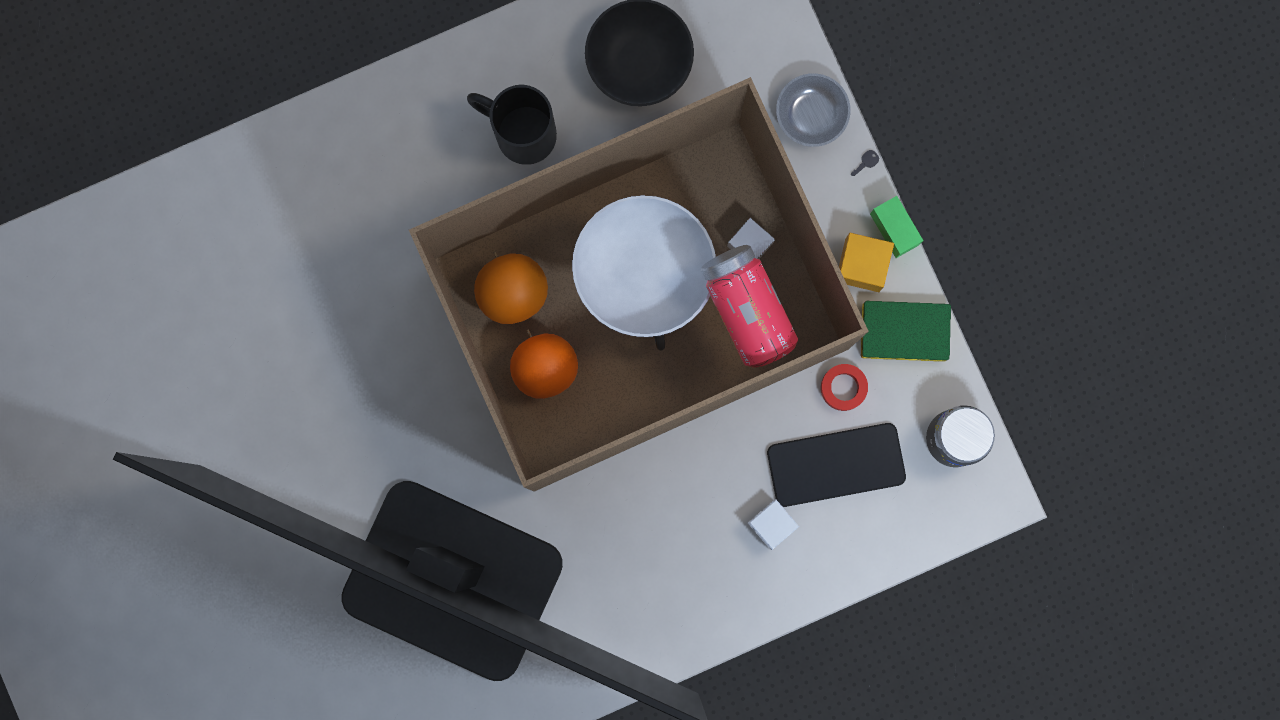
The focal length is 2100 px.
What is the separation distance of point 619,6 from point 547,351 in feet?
1.360

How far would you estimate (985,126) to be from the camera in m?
3.300

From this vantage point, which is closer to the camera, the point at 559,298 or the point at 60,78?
the point at 559,298

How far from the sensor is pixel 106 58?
331.1cm

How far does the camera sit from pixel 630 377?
243.9 cm

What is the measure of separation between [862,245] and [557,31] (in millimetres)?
441

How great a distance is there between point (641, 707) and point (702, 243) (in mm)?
1129

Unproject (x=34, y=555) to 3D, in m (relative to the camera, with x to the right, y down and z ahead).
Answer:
(-0.699, 0.226, 2.426)

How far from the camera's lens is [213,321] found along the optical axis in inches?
96.40

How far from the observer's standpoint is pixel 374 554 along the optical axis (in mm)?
2194

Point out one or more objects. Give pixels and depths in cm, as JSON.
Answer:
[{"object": "bowl", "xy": [813, 110], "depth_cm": 246.4}]

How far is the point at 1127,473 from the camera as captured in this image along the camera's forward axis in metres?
3.255

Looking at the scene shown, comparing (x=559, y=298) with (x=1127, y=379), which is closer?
(x=559, y=298)

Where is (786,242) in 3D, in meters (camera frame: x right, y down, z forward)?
(0.171, -0.137, 2.452)

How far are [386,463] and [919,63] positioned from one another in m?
1.283

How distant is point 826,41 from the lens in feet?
8.120

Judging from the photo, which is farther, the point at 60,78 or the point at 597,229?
the point at 60,78

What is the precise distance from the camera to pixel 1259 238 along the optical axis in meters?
3.285
